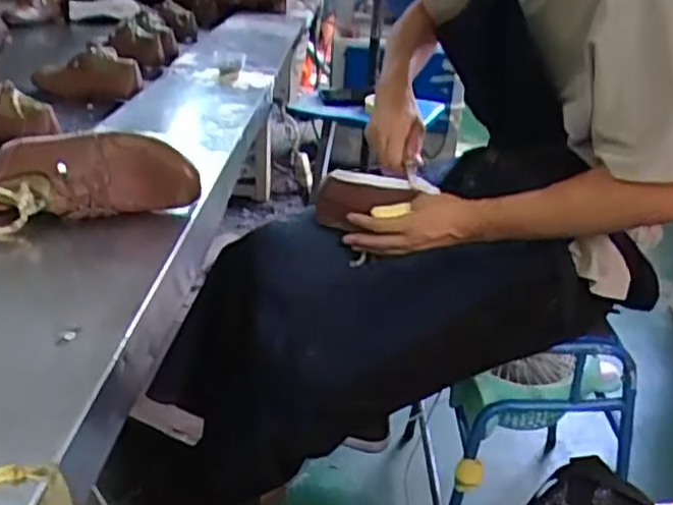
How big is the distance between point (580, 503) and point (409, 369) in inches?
12.36

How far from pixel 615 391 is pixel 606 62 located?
1.785ft

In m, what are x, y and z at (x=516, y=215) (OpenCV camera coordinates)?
(0.223, -0.046, 0.858)

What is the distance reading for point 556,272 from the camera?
33.92 inches

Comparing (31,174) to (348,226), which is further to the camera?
(348,226)

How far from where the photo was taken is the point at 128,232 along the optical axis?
2.449 ft

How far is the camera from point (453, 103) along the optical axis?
6.786 feet

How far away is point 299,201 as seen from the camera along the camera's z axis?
2393 mm

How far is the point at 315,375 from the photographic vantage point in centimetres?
93.1

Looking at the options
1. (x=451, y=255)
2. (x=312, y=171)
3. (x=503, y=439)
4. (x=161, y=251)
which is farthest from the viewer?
(x=312, y=171)

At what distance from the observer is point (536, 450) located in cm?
131.3

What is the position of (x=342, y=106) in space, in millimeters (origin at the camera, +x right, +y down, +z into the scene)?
(12, -290, 1381)

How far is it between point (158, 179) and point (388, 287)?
33.8cm

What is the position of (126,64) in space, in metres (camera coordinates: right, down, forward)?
(-0.409, -0.366, 1.360)

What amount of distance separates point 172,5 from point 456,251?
1595mm

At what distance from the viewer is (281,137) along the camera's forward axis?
2693mm

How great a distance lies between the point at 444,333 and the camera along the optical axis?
0.90 meters

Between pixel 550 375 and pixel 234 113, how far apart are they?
717 millimetres

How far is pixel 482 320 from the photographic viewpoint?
0.89m

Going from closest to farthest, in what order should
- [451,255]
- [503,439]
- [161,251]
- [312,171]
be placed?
1. [161,251]
2. [451,255]
3. [503,439]
4. [312,171]

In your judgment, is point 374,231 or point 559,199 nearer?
point 559,199

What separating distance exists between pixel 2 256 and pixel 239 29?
1.53 m

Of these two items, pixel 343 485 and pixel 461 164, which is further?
pixel 343 485
